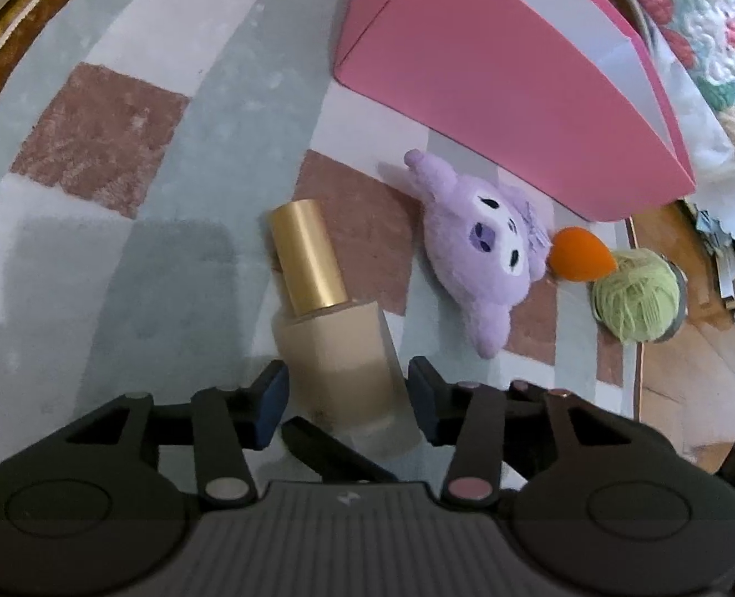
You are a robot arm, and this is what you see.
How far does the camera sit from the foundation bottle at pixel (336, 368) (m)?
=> 0.140 m
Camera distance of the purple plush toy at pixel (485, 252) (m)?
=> 0.190 m
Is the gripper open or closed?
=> Partly open
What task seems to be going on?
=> Picking up a bottle, perhaps to put in the pink box
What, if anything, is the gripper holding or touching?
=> A beige bottle with a gold cap, between its jaws
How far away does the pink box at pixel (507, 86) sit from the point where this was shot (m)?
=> 0.195 m
